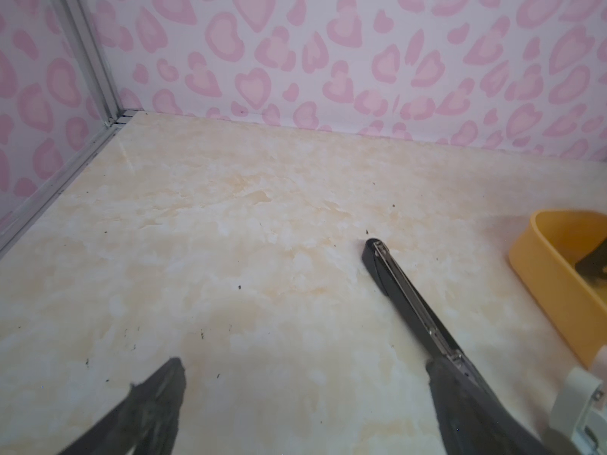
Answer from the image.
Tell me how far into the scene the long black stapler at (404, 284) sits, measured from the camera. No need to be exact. 28 centimetres
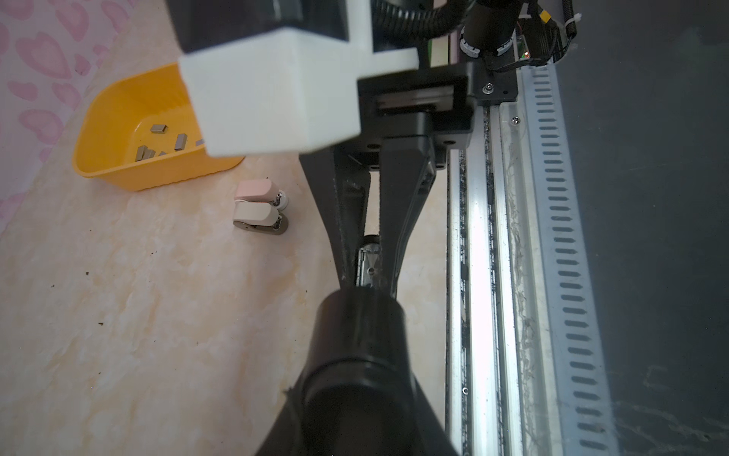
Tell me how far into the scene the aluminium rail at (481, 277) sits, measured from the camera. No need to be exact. 27 centimetres
